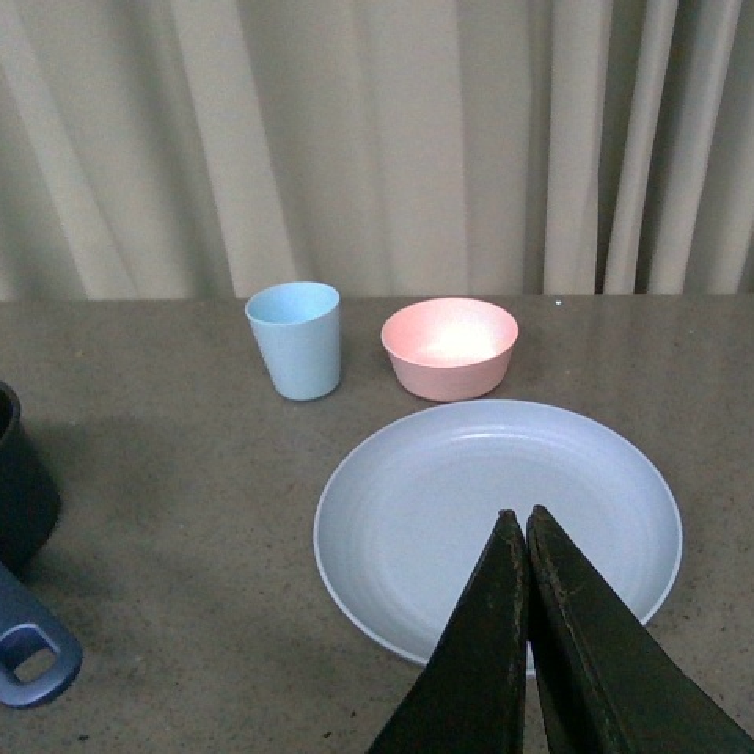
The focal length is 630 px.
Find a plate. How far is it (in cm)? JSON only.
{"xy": [410, 503], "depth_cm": 42.7}
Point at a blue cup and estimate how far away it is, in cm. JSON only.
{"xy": [277, 307], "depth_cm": 54.3}
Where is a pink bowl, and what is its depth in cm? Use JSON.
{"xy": [448, 346], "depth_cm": 59.5}
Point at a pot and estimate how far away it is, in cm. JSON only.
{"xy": [11, 490], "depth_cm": 37.9}
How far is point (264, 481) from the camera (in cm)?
45.8
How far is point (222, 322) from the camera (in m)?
0.670
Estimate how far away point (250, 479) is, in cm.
46.0
